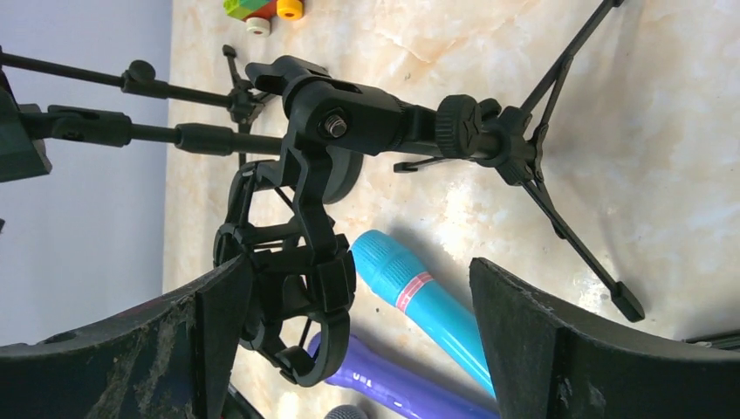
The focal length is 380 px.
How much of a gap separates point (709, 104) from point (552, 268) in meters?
0.122

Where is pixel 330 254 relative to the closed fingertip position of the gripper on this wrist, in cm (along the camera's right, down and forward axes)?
(-1.1, -0.5, -1.0)

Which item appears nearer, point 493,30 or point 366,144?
point 366,144

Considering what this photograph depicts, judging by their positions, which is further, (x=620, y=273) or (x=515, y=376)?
(x=620, y=273)

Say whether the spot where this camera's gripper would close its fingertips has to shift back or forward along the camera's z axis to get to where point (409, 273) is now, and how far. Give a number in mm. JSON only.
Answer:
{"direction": "forward", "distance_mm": 141}

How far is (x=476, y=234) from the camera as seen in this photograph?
0.286m

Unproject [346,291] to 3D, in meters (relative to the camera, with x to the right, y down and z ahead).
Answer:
(-0.009, 0.030, 0.141)

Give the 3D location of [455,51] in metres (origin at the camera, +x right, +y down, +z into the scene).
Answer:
(0.066, -0.124, 0.291)

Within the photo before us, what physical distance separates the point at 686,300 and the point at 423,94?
22.3 cm

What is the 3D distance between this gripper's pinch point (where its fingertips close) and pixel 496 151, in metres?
0.097

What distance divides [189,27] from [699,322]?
728 millimetres

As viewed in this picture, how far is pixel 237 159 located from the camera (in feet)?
1.726

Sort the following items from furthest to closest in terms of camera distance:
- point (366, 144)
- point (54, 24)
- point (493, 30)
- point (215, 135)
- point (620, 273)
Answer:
point (54, 24) > point (215, 135) > point (493, 30) > point (620, 273) > point (366, 144)

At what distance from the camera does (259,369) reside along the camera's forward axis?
50.9 centimetres

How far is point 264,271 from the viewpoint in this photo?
0.475 ft

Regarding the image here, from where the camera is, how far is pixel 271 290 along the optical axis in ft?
0.475

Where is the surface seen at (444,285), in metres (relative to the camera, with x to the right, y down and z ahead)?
(0.060, 0.059, 0.307)

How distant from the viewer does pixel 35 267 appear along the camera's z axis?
63.8cm

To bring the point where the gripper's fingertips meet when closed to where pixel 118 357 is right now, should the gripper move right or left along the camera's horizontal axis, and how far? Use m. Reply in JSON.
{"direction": "left", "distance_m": 0.041}

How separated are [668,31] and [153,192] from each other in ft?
2.648

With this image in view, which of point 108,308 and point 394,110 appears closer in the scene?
point 394,110

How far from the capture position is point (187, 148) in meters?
0.290

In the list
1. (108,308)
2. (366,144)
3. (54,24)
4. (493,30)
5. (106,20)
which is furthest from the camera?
(108,308)

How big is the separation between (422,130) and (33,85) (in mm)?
737

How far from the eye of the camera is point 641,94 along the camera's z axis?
0.213 m

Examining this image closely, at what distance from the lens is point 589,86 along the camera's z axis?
9.07 inches

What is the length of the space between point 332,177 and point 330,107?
264 mm
